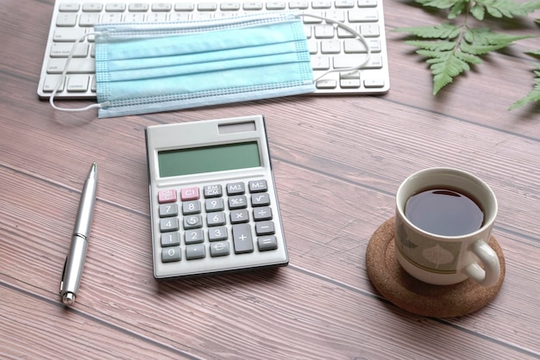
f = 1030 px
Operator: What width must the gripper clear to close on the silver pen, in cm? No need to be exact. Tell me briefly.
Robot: The silver pen is roughly 1 centimetre across.
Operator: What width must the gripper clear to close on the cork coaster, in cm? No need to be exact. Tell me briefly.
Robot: The breadth of the cork coaster is about 8 centimetres.
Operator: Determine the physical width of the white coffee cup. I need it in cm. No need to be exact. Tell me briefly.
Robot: Measured across, the white coffee cup comes to 7 centimetres.
